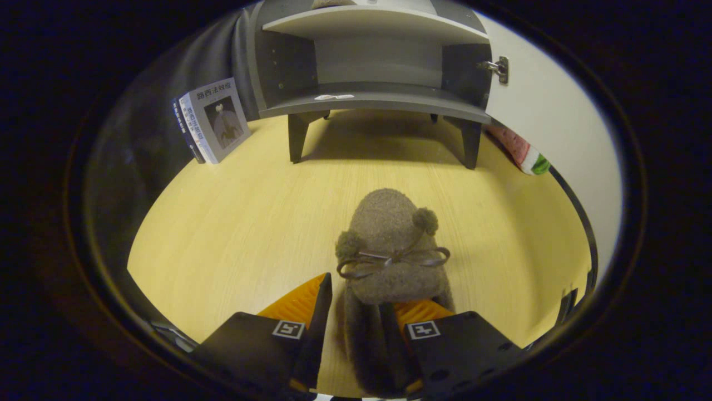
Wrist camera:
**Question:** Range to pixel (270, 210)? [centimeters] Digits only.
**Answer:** 24.8

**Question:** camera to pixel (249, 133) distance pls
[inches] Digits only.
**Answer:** 17.2

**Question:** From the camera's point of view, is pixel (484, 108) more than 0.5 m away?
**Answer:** no

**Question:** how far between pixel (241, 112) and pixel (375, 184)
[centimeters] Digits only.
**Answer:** 46.7

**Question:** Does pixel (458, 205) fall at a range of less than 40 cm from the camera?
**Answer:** yes

